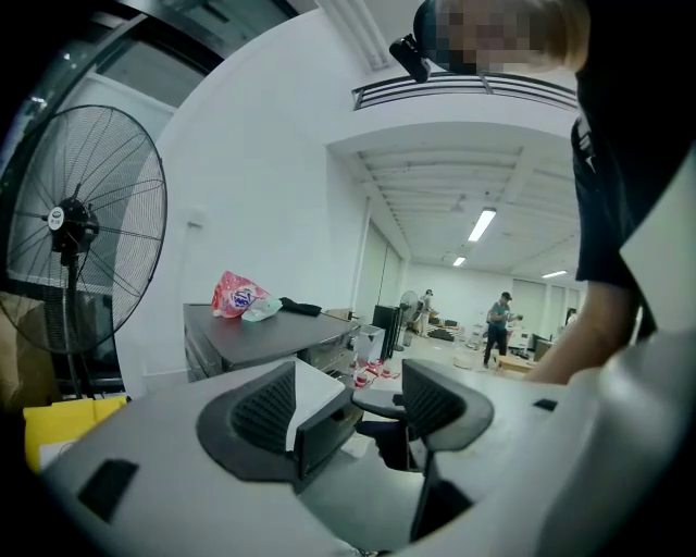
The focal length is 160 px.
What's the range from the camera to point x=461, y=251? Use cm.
413 centimetres
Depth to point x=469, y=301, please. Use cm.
440 centimetres
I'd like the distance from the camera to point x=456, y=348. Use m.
3.66 metres
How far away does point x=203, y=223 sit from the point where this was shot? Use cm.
72 centimetres
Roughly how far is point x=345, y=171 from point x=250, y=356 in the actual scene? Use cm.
218 centimetres
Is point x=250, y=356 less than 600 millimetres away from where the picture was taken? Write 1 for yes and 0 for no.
1
